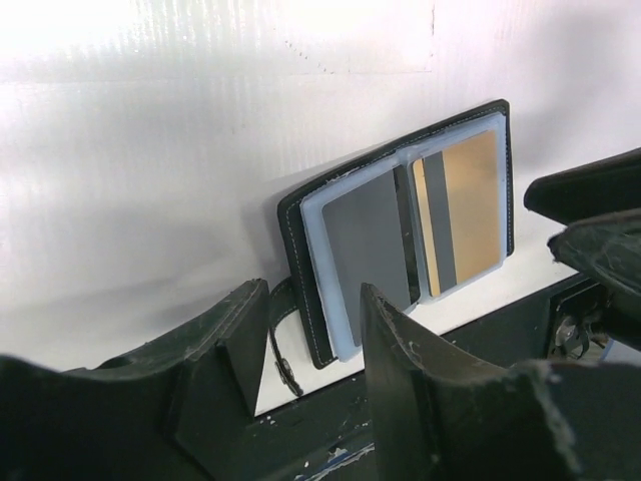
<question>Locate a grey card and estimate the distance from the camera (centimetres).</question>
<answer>(366, 241), 19.7 centimetres</answer>
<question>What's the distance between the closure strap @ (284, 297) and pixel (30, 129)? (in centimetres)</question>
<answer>11.8</answer>
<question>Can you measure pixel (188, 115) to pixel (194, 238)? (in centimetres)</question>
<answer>4.9</answer>
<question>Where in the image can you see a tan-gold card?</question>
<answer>(471, 205)</answer>
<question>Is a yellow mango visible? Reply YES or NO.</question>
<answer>NO</answer>
